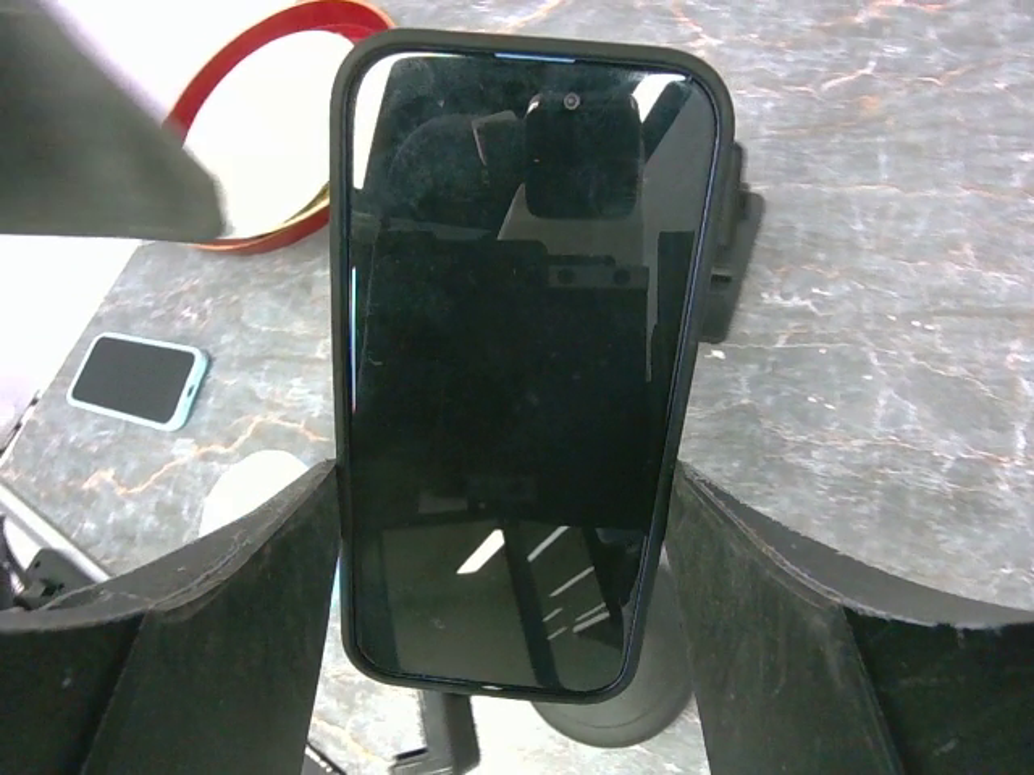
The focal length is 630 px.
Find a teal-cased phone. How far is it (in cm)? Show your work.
Pixel: (138, 380)
Endpoints: (127, 420), (149, 339)
Size in the image = sqrt((149 - 127)**2 + (420 - 339)**2) = 84 px
Real size ~ 7.8 cm
Depth = focal length * real size / size in the image = 630 * 7.8 / 84 = 58.5 cm
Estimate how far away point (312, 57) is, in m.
0.58
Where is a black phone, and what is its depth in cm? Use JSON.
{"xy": [517, 323], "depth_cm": 12.7}
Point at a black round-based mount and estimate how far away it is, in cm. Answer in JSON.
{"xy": [647, 735], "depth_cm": 35.6}
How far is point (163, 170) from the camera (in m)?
0.13
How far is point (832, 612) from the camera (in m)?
0.07
